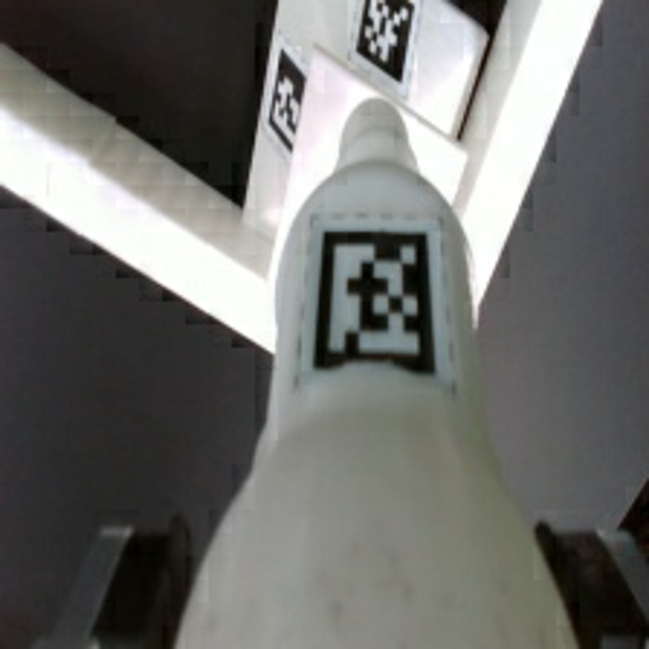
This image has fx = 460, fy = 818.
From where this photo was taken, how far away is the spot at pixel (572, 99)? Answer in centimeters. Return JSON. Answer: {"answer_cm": 21.2}
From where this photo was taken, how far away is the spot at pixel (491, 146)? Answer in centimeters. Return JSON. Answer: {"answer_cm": 18.8}
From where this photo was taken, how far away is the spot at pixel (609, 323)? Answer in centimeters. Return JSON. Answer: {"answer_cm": 24.8}
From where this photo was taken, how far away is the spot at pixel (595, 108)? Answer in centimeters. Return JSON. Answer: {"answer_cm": 21.3}
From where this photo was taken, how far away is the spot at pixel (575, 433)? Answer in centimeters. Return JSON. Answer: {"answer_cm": 27.1}
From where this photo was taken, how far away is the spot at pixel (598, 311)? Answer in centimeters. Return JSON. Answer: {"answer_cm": 24.6}
